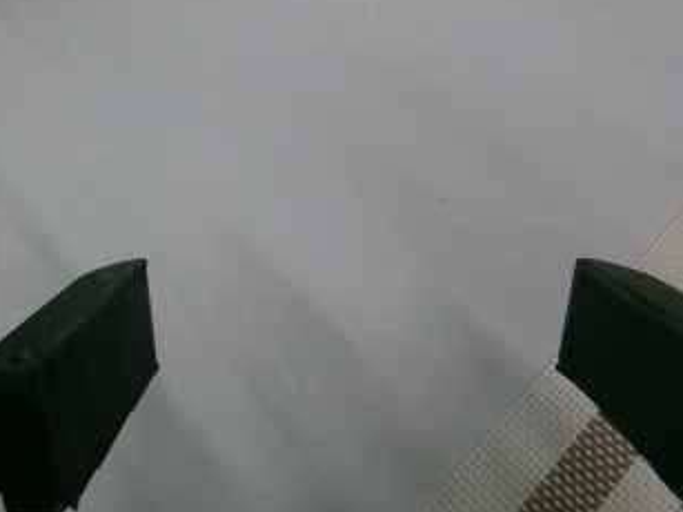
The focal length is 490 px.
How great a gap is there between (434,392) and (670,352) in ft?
0.19

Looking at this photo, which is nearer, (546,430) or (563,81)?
(546,430)

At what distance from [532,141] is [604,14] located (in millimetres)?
64

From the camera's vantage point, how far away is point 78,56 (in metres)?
0.17

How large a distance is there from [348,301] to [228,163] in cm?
5.9

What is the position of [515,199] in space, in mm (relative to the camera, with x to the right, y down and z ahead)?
(50, -16, 142)

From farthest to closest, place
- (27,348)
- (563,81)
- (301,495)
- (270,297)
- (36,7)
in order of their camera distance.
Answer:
(36,7), (563,81), (270,297), (301,495), (27,348)

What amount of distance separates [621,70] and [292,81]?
0.11 m

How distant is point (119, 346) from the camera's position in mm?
76

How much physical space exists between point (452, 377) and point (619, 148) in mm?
89

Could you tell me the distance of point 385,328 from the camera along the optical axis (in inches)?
5.00

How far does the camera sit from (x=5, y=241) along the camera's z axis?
140mm

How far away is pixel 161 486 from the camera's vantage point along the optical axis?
4.40 inches

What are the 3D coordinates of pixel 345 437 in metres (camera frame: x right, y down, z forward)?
(0.001, 0.043, 0.116)

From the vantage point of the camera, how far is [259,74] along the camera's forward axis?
0.543 ft

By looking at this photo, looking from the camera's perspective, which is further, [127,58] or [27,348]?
[127,58]

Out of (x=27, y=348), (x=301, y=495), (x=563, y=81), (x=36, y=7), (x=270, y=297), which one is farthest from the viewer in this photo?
(x=36, y=7)

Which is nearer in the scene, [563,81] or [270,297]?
[270,297]

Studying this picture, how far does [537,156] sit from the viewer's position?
0.15 metres

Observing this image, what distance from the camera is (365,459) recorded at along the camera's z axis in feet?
0.37

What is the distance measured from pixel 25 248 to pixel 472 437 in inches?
5.31

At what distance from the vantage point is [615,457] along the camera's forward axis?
0.373 ft

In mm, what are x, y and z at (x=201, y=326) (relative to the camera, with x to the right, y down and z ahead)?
(-38, 19, 128)
